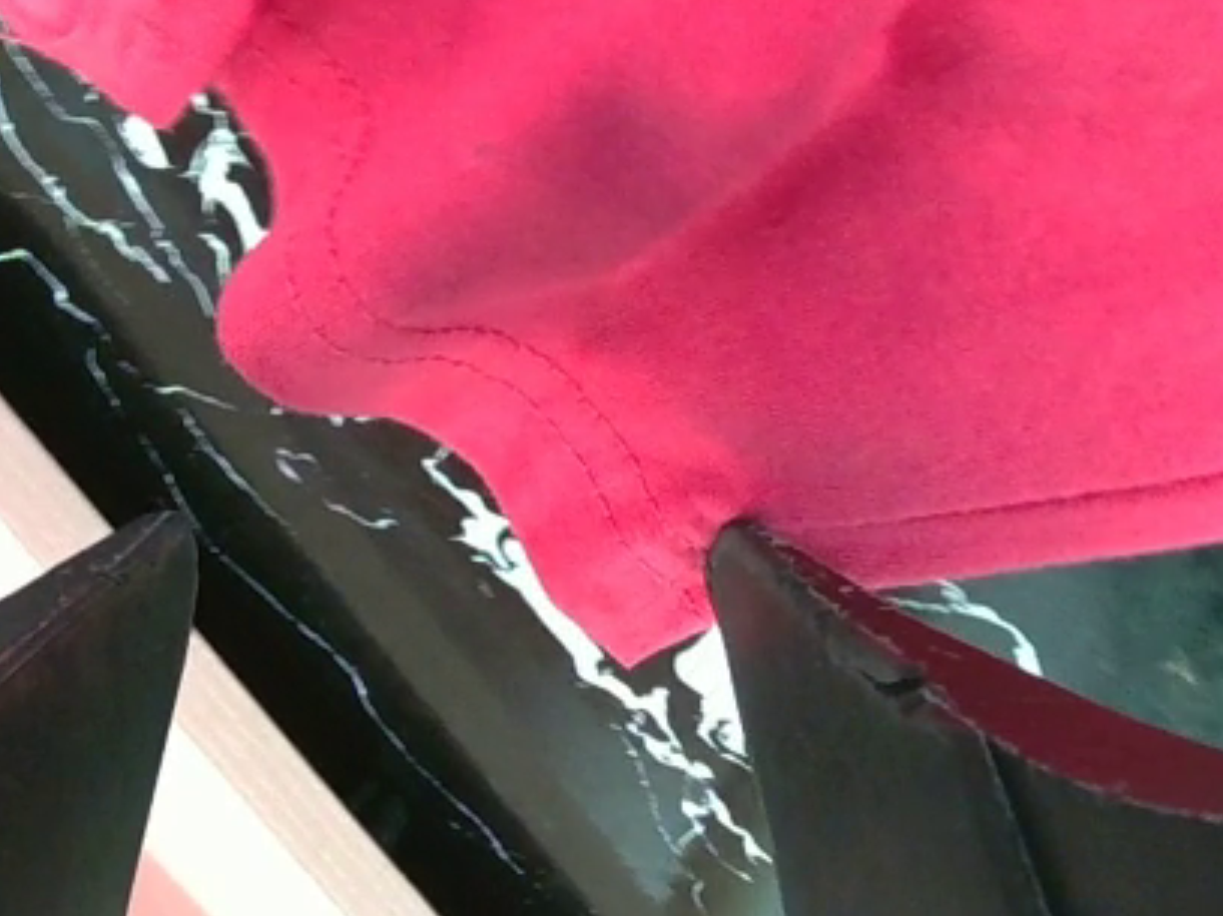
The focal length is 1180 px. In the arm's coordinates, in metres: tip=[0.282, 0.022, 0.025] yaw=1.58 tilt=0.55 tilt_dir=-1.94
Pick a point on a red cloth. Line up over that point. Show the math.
Red cloth: at (842, 109)
Going straight down, the gripper lands at: (492, 511)
Gap right in the picture ≈ 0.033 m
Gap up in the picture ≈ 0.063 m
Picture right, in the arm's axes = (cos(yaw), sin(yaw)) = (cos(1.58), sin(1.58)) = (-0.009, 1.000)
Picture up, in the arm's axes = (-sin(yaw), cos(yaw)) = (-1.000, -0.009)
Move = gap right × picture right + gap up × picture up = 0.033 × (-0.009, 1.000) + 0.063 × (-1.000, -0.009) = (-0.063, 0.032) m
Target = tip + move = (0.282, 0.022) + (-0.063, 0.032) = (0.219, 0.054) m
Distance to move = √((-0.063)² + 0.032²) = 0.071 m
Lined up to begin with (within 0.02 m)? 0.071 ≥ 0.02, so no
